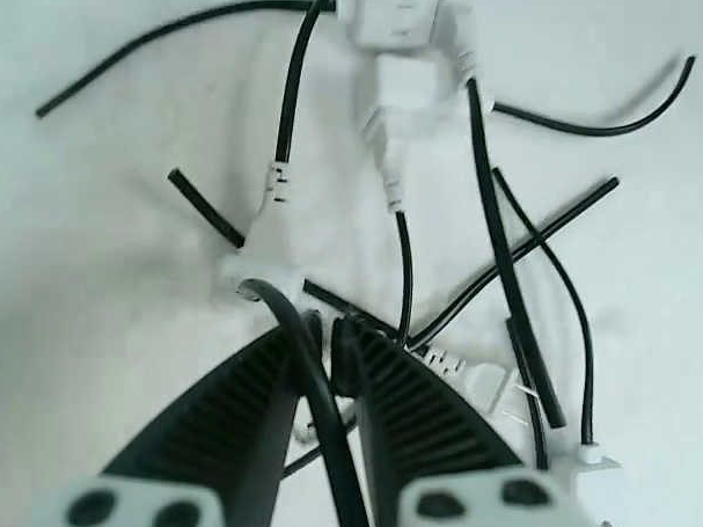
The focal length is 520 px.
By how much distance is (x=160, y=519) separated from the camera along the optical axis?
2.79 inches

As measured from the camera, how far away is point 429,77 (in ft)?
0.682

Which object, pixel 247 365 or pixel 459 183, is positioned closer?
pixel 247 365

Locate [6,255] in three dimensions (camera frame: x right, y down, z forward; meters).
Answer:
(-0.130, -0.003, 0.200)

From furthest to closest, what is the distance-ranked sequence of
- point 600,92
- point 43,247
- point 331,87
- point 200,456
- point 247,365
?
point 600,92, point 331,87, point 43,247, point 247,365, point 200,456

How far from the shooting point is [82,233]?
0.205 m

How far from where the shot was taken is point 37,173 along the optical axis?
204 millimetres

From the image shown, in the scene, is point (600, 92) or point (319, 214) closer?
point (319, 214)

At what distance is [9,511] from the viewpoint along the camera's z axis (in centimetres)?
19.2

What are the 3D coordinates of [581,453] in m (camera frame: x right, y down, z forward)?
(0.098, 0.081, 0.221)

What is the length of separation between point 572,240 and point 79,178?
0.709ft

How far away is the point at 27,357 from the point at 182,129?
4.16 inches

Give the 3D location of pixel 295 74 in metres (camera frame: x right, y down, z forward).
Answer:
(-0.023, -0.077, 0.214)

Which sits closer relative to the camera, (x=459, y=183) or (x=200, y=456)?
(x=200, y=456)

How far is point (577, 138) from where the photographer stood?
252 mm

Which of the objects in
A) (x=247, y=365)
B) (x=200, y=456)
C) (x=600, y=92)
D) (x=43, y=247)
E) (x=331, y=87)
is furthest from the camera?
(x=600, y=92)

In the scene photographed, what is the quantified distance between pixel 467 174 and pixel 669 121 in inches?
4.51

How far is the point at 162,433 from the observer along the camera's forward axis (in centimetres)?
9.1

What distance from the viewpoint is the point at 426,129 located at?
0.728 ft

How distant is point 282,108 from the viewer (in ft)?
0.737

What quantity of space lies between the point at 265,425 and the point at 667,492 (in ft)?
0.772

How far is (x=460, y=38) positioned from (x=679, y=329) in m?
0.175

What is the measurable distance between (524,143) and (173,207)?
161 millimetres
